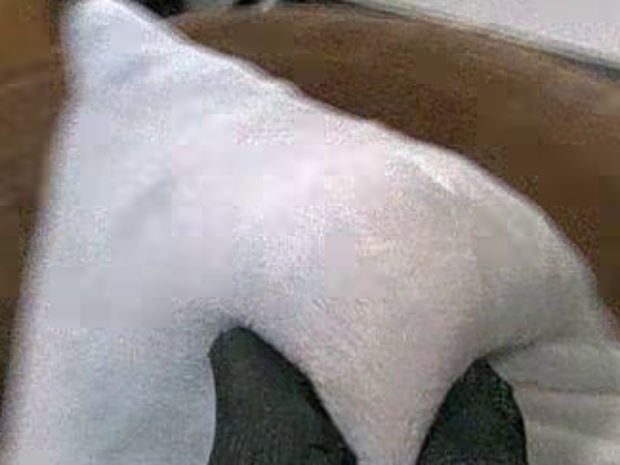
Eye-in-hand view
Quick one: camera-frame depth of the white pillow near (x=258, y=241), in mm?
I'd say 87 millimetres.
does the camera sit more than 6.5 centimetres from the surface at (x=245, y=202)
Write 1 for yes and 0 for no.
1
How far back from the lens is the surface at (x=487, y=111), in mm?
About 511 millimetres.
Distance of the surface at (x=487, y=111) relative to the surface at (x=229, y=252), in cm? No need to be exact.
It's about 44 centimetres.
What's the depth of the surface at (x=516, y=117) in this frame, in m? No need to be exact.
Its depth is about 0.50 metres.
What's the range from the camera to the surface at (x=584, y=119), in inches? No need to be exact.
19 inches or so.
